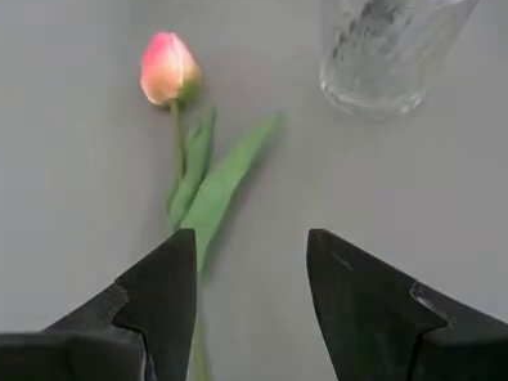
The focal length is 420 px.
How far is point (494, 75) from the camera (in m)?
0.239
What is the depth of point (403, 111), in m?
0.227
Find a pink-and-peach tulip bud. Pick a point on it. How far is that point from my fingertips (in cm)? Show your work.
Where the fingertips would meet: at (252, 250), depth ~ 11.0 cm
Pink-and-peach tulip bud: at (171, 72), depth ~ 22.8 cm
Forward = object depth - fingertip depth = 22.8 - 11.0 = 11.8 cm
Right of the fingertips ~ -3.3 cm
Down from the fingertips ~ -7.6 cm
Total distance = sqrt(forward**2 + right**2 + down**2) = sqrt(11.8**2 + (-3.3)**2 + (-7.6)**2) = 14.4 cm
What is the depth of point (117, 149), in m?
0.226
